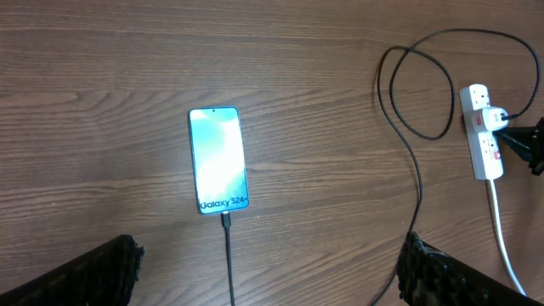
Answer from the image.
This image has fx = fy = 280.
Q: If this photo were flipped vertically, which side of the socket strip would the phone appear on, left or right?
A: left
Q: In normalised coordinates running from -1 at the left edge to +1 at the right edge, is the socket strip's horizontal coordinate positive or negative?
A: positive
